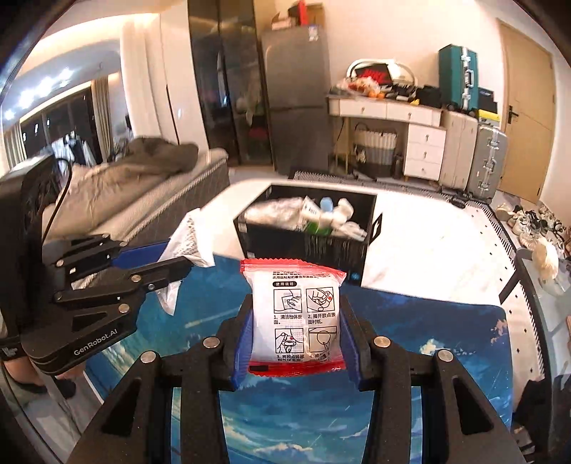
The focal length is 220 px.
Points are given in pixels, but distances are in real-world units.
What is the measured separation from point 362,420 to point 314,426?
4.4 centimetres

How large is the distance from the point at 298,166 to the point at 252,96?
2.767 ft

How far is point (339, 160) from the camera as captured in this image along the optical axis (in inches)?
80.31

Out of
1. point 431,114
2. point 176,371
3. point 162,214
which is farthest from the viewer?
point 431,114

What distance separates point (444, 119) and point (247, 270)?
200.6cm

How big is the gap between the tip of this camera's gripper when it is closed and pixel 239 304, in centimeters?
15.3

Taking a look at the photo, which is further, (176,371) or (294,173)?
(294,173)

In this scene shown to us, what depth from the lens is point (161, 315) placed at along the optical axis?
251mm

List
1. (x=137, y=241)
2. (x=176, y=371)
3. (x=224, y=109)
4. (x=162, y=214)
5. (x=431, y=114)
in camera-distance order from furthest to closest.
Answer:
(x=224, y=109) > (x=431, y=114) > (x=162, y=214) > (x=137, y=241) > (x=176, y=371)

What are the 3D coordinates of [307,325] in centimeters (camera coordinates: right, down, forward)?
(0.6, 3.8, 10.2)

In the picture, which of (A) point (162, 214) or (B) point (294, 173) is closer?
(A) point (162, 214)

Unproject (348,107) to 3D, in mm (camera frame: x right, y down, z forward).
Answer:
(428, -1137, 1485)

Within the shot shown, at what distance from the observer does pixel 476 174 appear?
4.449 feet

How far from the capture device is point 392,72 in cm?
134.8

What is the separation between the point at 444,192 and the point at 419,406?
1.985 m

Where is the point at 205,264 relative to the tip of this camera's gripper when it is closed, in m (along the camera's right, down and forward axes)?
(-0.064, -0.024, 0.015)

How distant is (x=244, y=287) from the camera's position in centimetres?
28.1

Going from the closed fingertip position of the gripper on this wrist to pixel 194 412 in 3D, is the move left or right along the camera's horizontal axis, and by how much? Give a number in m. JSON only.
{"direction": "left", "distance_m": 0.029}

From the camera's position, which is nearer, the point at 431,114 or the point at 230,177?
the point at 431,114

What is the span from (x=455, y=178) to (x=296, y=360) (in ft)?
6.880

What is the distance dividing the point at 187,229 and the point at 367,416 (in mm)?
228

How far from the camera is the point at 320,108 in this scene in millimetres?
1524

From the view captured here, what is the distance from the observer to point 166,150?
37.62 inches

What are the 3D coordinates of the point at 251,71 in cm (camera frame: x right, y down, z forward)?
(-41.3, -161.2, 150.9)

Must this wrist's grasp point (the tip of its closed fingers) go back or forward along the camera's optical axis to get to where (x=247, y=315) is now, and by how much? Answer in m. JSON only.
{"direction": "back", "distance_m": 0.032}

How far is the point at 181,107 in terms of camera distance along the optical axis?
1877mm

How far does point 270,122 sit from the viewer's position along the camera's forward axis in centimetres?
171.5
